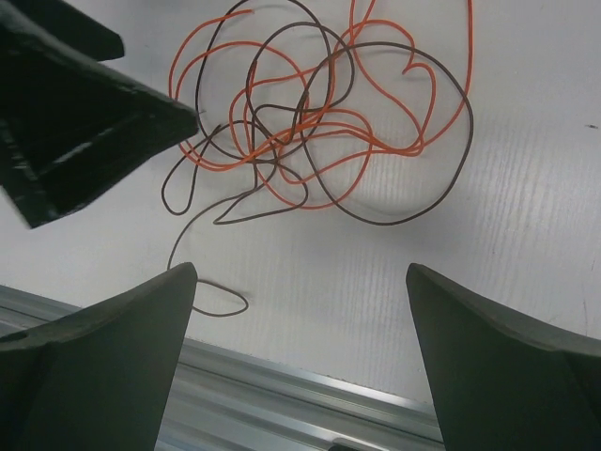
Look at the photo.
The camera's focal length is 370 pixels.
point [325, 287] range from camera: 25 centimetres
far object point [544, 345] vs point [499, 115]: point [499, 115]
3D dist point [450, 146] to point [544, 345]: 17 centimetres
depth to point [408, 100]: 22 centimetres
